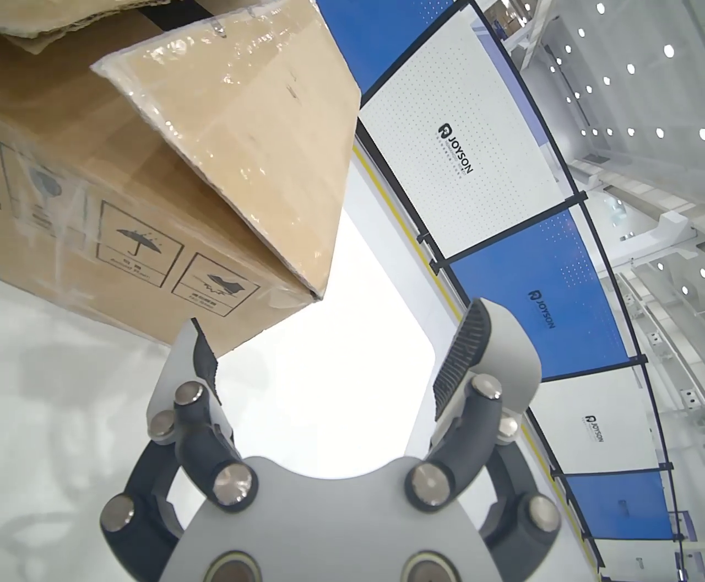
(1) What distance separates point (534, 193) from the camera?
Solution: 1.92 m
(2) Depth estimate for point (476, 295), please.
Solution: 2.52 m
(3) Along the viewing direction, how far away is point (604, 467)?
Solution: 2.64 m
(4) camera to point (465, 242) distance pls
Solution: 2.33 m
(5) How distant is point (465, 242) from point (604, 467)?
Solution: 2.89 m
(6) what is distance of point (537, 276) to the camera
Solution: 2.20 m
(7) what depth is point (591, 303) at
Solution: 2.10 m
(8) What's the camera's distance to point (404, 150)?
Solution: 2.15 m
